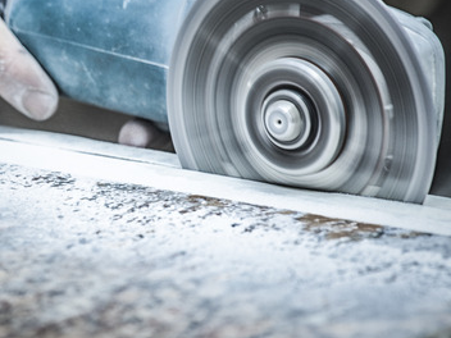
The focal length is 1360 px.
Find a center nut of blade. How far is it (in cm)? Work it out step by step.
Location: (287, 119)
Edges: (278, 90), (296, 147)
Apparent size = √((296 − 278)² + (147 − 90)²) = 60 px
Actual size ≈ 2.6 cm
Distance = focal length × actual size ÷ apparent size = 1360 × 2.6 ÷ 60 = 58.9 cm
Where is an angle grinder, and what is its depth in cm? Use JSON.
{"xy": [218, 54], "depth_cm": 60.6}
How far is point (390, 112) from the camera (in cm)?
56.1
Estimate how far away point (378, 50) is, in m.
0.560
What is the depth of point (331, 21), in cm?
57.1
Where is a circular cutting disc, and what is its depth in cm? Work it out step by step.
Location: (301, 85)
Edges: (183, 26), (434, 151)
Apparent size = √((434 − 183)² + (151 − 26)²) = 280 px
Actual size ≈ 12.0 cm
Distance = focal length × actual size ÷ apparent size = 1360 × 12.0 ÷ 280 = 58.3 cm
